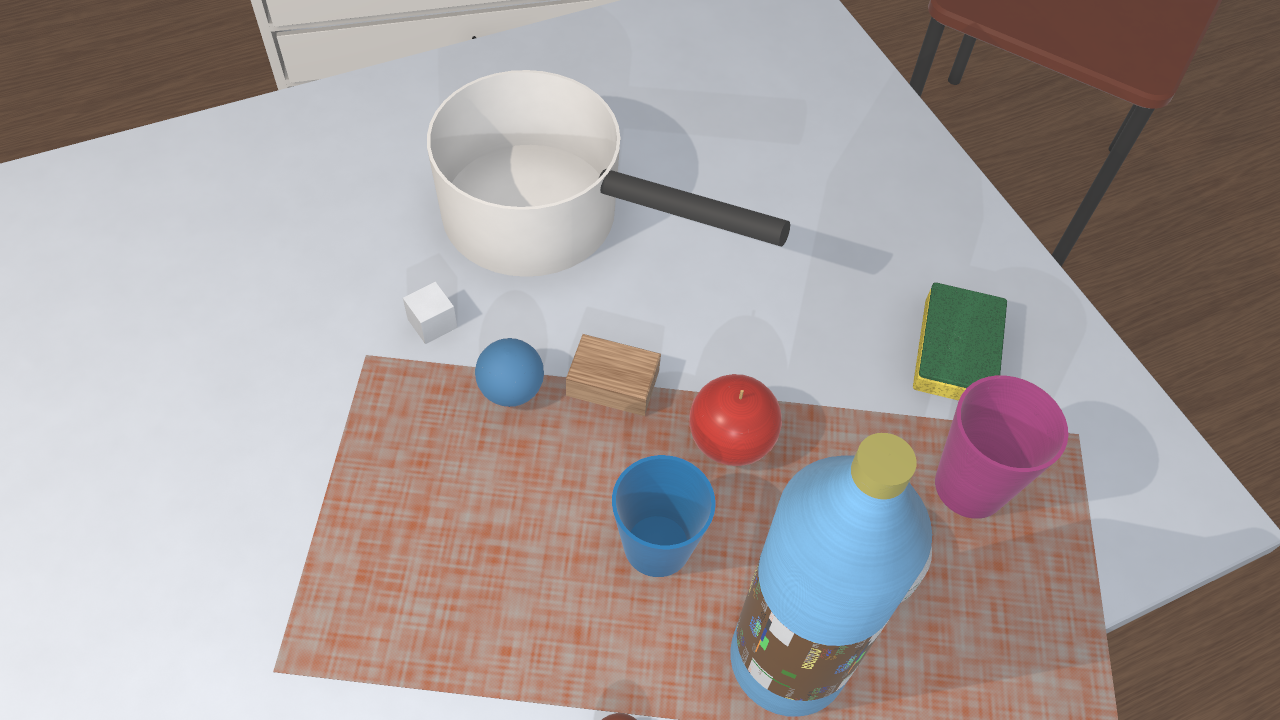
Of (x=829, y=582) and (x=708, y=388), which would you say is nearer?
(x=829, y=582)

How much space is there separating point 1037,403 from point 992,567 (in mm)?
135

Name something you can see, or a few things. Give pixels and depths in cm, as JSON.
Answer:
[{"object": "cup", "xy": [1003, 435], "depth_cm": 87.2}, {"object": "bottle", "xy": [830, 575], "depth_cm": 58.7}]

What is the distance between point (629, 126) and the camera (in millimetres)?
1104

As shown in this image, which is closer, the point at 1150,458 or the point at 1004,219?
the point at 1150,458

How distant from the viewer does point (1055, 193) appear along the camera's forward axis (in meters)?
2.289

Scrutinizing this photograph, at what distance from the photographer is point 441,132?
3.245ft

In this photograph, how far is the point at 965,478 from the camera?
2.716 feet

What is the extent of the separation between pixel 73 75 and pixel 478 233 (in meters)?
1.840

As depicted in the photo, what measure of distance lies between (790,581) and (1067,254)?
5.681 feet

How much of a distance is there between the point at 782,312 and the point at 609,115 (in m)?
0.237

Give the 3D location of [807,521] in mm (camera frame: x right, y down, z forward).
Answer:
(91, 88, 590)

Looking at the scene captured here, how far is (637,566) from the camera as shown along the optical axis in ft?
2.720

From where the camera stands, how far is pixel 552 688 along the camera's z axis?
2.585 ft

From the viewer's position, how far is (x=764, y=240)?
2.910ft

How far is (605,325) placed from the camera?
3.173 feet

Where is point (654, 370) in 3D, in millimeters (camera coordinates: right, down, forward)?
(12, 9, 908)

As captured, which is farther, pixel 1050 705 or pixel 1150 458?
pixel 1150 458
